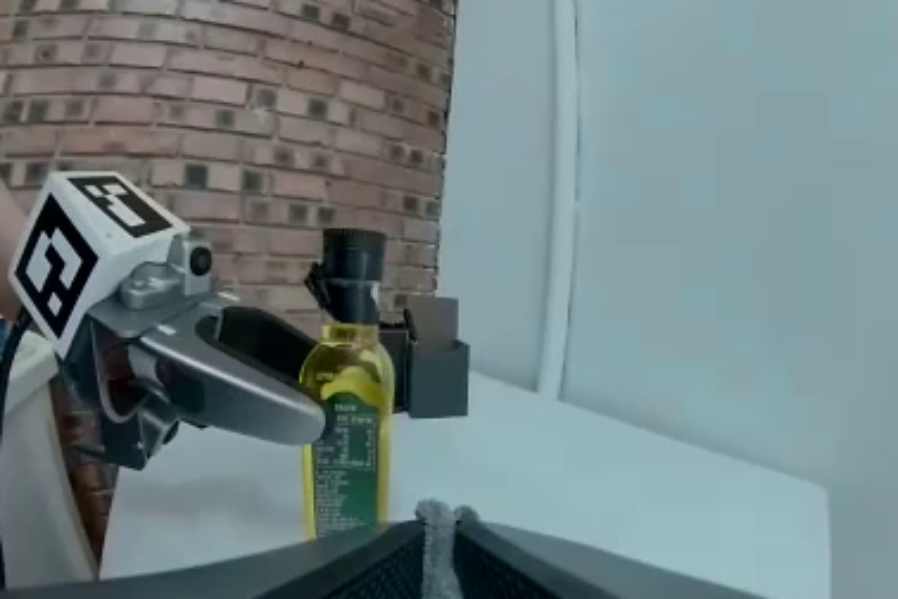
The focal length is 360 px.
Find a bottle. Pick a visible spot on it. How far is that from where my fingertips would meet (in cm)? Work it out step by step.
Where the fingertips would meet: at (425, 516), depth ≈ 10.7 cm
Bottle: at (348, 369), depth ≈ 16.8 cm
Forward = object depth - fingertip depth = 16.8 - 10.7 = 6.1 cm
Right of the fingertips ≈ -4.1 cm
Down from the fingertips ≈ -4.2 cm
Distance = sqrt(forward^2 + right^2 + down^2) = sqrt(6.1^2 + (-4.1)^2 + (-4.2)^2) = 8.5 cm
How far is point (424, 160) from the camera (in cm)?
83.0
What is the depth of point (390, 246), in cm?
82.7
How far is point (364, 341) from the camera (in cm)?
17.2
